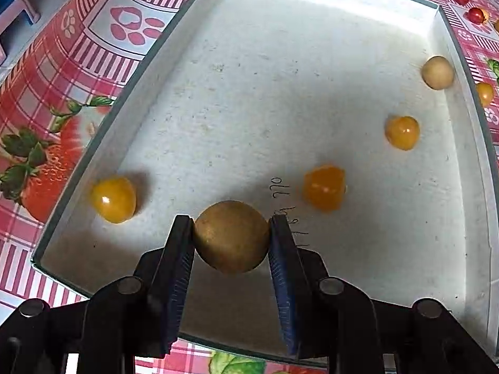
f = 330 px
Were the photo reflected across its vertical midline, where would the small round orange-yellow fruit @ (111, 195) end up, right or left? right
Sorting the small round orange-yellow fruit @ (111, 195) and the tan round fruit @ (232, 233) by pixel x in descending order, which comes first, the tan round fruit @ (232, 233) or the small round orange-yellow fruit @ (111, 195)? the tan round fruit
